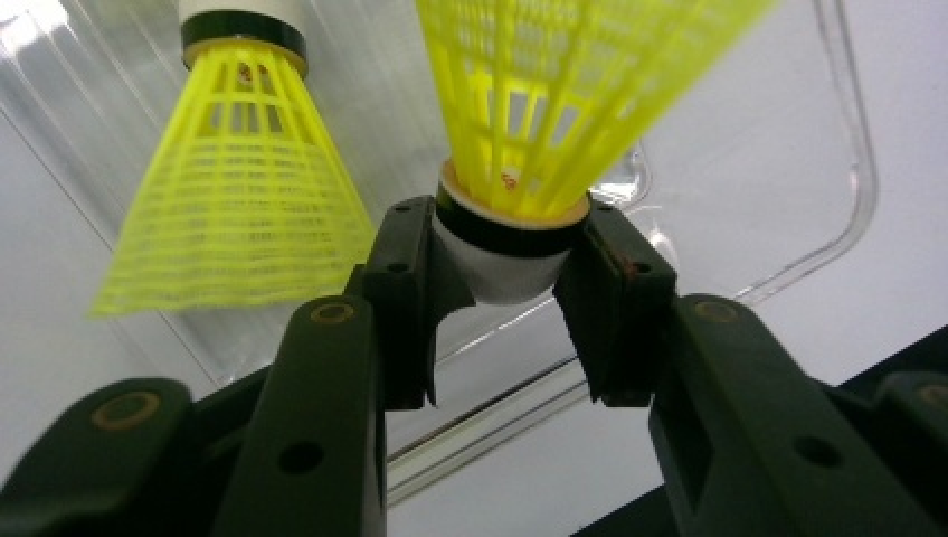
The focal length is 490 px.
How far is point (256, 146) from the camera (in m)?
0.090
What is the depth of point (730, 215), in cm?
17.2
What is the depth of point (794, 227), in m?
0.179
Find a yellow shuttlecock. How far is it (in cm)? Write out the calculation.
Location: (249, 229)
Edge pixels: (223, 305), (301, 39)
Size in pixels = sqrt((301 - 223)^2 + (305 - 39)^2) = 277 px
True size: about 5.8 cm
Distance = focal length * true size / size in pixels = 490 * 5.8 / 277 = 10.3 cm
